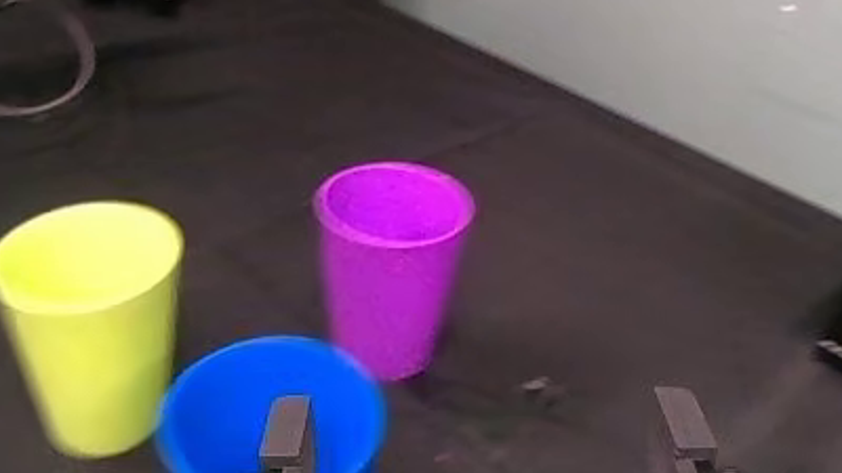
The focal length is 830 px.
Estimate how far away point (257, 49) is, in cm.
67.7
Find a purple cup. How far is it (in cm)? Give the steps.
Pixel: (394, 219)
Endpoints: (321, 248), (452, 287)
Span in the image = sqrt((452 - 321)**2 + (287 - 248)**2) = 137 px
Physical span ~ 5.7 cm
Distance = focal length * physical span / span in the image = 830 * 5.7 / 137 = 34.5 cm
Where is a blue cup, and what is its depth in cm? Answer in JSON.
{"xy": [217, 406], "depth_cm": 26.4}
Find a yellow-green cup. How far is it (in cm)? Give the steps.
Pixel: (81, 280)
Endpoints: (62, 208), (153, 430)
Span in the image = sqrt((153 - 62)**2 + (430 - 208)**2) = 240 px
Physical span ~ 9.4 cm
Distance = focal length * physical span / span in the image = 830 * 9.4 / 240 = 32.5 cm
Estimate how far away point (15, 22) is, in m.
0.671
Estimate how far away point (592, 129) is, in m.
0.608
